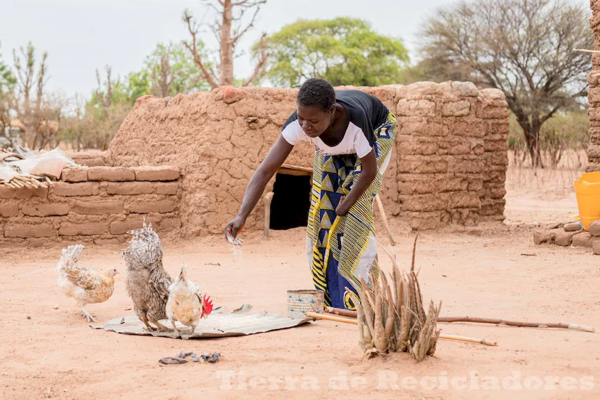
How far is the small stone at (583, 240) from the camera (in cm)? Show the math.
Opposite edges: (571, 239), (593, 239)
Real span ≈ 25.0 cm
Span in pixels = 593 − 571 = 22 px
Focal length ≈ 680 px
Depth = focal length × real span ÷ span in pixels = 680 × 25.0 ÷ 22 = 772.7 cm
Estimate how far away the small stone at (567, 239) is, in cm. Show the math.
Opposite edges: (554, 242), (577, 232)
Real span ≈ 29.9 cm
Span in pixels = √((577 − 554)² + (242 − 232)²) = 25 px
Depth = focal length × real span ÷ span in pixels = 680 × 29.9 ÷ 25 = 813.3 cm
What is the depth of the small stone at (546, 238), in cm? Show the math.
Opposite edges: (532, 237), (556, 233)
Real span ≈ 30.0 cm
Span in pixels = √((556 − 532)² + (237 − 233)²) = 24 px
Depth = focal length × real span ÷ span in pixels = 680 × 30.0 ÷ 24 = 850.0 cm
